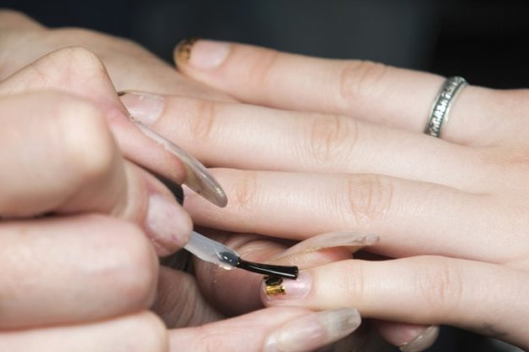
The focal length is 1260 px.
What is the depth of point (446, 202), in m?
0.318
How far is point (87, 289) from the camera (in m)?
0.262
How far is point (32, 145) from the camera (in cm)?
25.4
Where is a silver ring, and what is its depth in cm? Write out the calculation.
Location: (443, 104)
Edges: (430, 133), (458, 75)
Size in pixels = √((458 − 430)² + (133 − 75)²) = 64 px
Physical size ≈ 1.8 cm
Depth = focal length × physical size / size in pixels = 1260 × 1.8 / 64 = 35.4 cm
